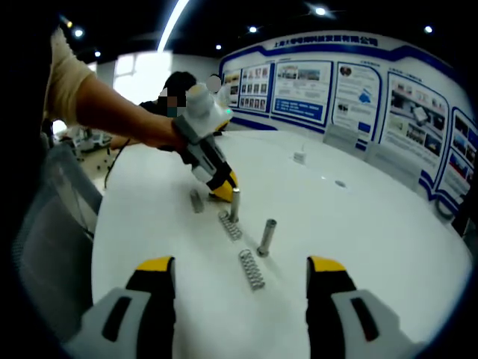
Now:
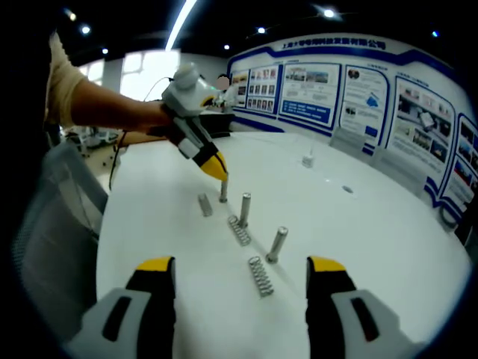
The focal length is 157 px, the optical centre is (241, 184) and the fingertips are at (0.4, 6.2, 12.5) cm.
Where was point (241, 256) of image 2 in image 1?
[232, 250]
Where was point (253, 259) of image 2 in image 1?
[243, 252]
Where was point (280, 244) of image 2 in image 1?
[270, 237]
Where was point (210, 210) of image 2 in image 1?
[201, 206]
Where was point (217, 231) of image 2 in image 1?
[209, 227]
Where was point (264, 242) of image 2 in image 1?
[254, 236]
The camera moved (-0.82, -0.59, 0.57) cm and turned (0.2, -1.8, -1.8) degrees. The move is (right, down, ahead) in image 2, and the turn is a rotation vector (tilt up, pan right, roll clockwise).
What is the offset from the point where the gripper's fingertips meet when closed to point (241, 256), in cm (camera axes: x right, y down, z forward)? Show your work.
Same point in image 1: (232, 250)
Lens distortion: small
Corrected for the turn = (232, 250) rotated by (-0.2, 1.8, 1.8) degrees = (235, 250)
Parallax in x = 235 − 241 = -6 px, too small to triangulate
Estimated depth ≈ 19.3 cm
Right of the camera ≈ 0.0 cm
Down from the camera ≈ 9.4 cm
From the fingertips = (right, down, depth) − fingertips = (0.0, 9.4, 19.3) − (0.4, 6.2, 12.5) = (-0.4, 3.2, 6.8) cm
Would the fingertips close on that exact spot? no
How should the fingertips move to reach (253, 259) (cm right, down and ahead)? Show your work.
Same point in image 1: (243, 252)
Lens distortion: small
Corrected for the turn = (243, 252) rotated by (-0.2, 1.8, 1.8) degrees = (246, 253)
Parallax in x = 246 − 253 = -7 px, too small to triangulate
Estimated depth ≈ 18.9 cm
Right of the camera ≈ 1.6 cm
Down from the camera ≈ 9.7 cm
From the fingertips = (right, down, depth) − fingertips = (1.6, 9.7, 18.9) − (0.4, 6.2, 12.5) = (1.2, 3.5, 6.4) cm
Would the fingertips close on that exact spot? no
